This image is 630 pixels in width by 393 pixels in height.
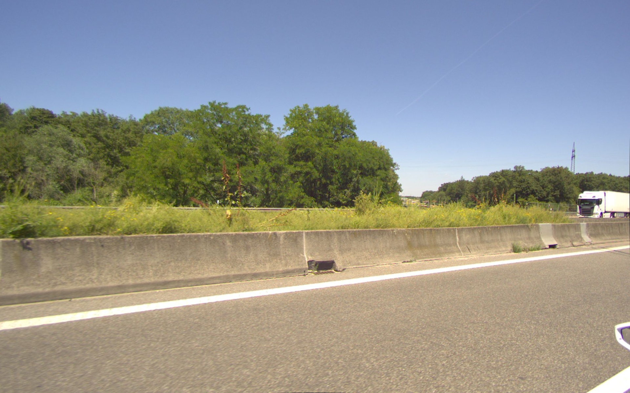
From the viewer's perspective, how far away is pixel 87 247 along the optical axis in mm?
5209

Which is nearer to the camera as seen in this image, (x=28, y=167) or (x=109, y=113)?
(x=28, y=167)

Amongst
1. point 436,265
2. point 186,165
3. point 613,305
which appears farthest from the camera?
point 186,165

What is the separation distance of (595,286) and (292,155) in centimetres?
4074

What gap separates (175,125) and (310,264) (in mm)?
70354

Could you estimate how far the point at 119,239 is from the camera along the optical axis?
17.9 ft

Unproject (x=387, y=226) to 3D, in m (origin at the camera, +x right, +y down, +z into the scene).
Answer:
(1.92, 0.72, 8.82)

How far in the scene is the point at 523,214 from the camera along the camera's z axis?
461 inches

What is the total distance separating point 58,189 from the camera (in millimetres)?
35776

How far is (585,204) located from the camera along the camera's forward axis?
4751 centimetres

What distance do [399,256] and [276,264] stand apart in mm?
3371

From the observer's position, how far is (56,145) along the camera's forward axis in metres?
35.9

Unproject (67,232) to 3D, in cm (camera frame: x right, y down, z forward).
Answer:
(-412, 53, 533)

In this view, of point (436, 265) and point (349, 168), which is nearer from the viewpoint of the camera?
point (436, 265)

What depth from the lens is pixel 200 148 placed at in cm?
3036

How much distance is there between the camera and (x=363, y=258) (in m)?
7.80

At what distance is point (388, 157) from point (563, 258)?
3573cm

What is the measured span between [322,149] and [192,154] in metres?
14.8

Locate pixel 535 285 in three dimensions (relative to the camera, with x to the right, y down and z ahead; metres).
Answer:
(4.14, 1.59, 6.15)

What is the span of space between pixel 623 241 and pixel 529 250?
6.95 metres

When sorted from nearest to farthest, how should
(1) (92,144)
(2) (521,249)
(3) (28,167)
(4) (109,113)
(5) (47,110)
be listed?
(2) (521,249)
(3) (28,167)
(1) (92,144)
(5) (47,110)
(4) (109,113)

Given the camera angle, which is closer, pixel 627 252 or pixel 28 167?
pixel 627 252

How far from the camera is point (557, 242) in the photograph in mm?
12340
